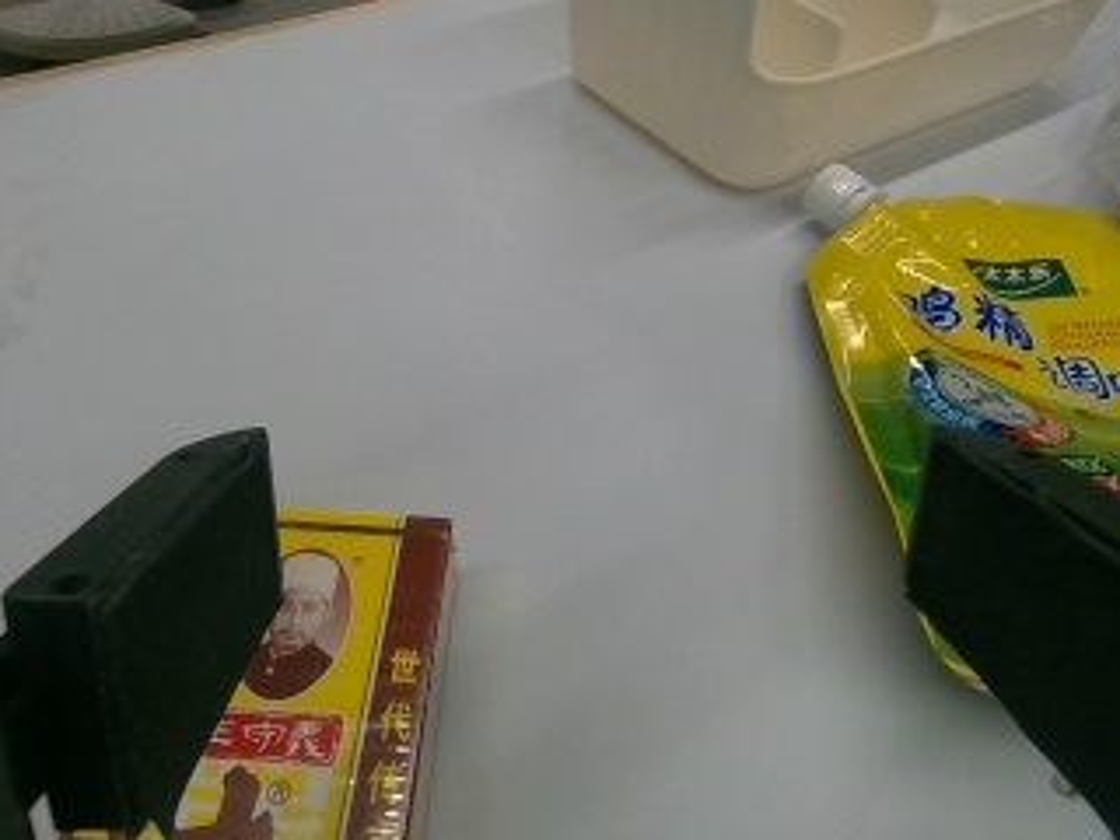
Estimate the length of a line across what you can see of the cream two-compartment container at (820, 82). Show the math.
Actual size ~ 19.2 cm
Edges: (593, 94), (1016, 94)
Size in the image = 1016 - 593 = 423 px
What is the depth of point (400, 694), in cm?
14.4
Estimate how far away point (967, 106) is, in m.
0.33
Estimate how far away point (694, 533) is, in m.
0.20
